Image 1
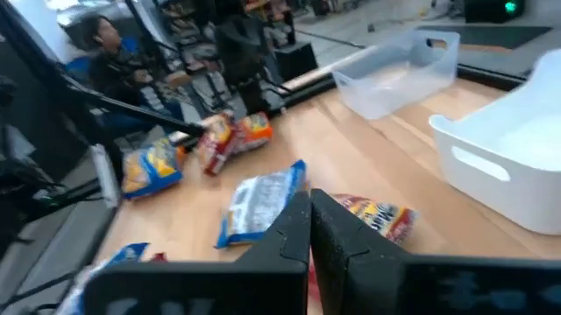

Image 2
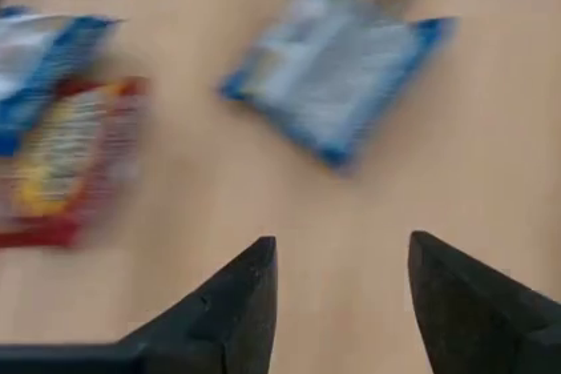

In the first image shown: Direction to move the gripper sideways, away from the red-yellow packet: left.
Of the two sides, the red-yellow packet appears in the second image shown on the left.
